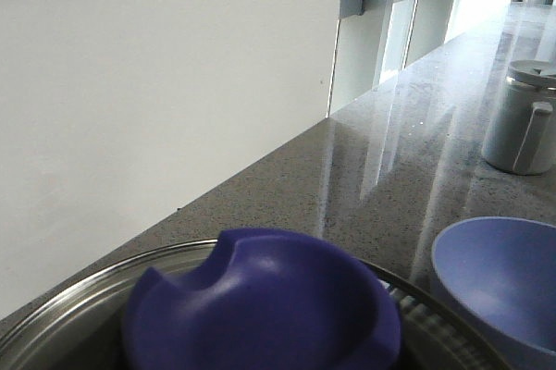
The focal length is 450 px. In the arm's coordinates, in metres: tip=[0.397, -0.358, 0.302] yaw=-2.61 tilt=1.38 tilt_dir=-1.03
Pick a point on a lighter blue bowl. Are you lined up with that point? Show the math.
Lighter blue bowl: pixel (493, 273)
Spot straight below the gripper: (258, 333)
Offset right in the picture ≈ 0.197 m
Offset up in the picture ≈ 0.216 m
Picture right, in the arm's axes = (cos(yaw), sin(yaw)) = (cos(-2.61), sin(-2.61)) = (-0.862, -0.507)
Picture up, in the arm's axes = (-sin(yaw), cos(yaw)) = (0.507, -0.862)
Move = offset right * picture right + offset up * picture up = 0.197 * (-0.862, -0.507) + 0.216 * (0.507, -0.862) = (-0.060, -0.286) m
Target = tip + move = (0.397, -0.358) + (-0.060, -0.286) = (0.337, -0.644) m
Distance to move = sqrt((-0.060)^2 + (-0.286)^2) = 0.292 m
Lined up (within 0.02 m)? 0.292 >= 0.02, so no
